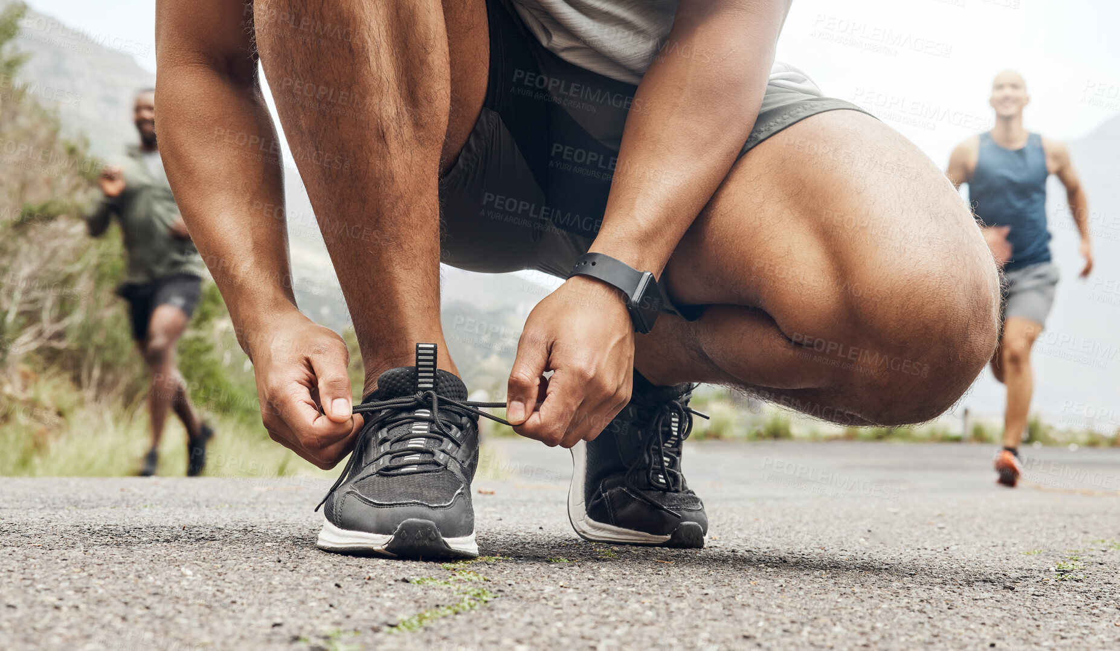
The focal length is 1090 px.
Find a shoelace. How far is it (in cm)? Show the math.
Position in the image: (400, 416)
Endpoints: (315, 508), (503, 403)
Apparent span = √((503 - 315)² + (508 - 403)²) = 215 px
Actual span ≈ 15.8 cm
Depth = focal length · actual span / apparent span = 1090 · 15.8 / 215 = 80.1 cm
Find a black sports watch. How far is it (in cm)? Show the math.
Position in the image: (627, 285)
Endpoints: (583, 253), (659, 313)
Apparent span = √((659 - 583)² + (313 - 253)²) = 97 px
Actual span ≈ 7.0 cm
Depth = focal length · actual span / apparent span = 1090 · 7.0 / 97 = 78.7 cm
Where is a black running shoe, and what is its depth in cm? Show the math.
Position in the image: (410, 467)
Endpoints: (383, 555), (435, 346)
Apparent span = √((435 - 383)² + (555 - 346)²) = 215 px
Actual span ≈ 15.3 cm
Depth = focal length · actual span / apparent span = 1090 · 15.3 / 215 = 77.6 cm
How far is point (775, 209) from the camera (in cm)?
87.0
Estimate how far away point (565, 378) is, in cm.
73.1
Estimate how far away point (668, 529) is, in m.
0.978
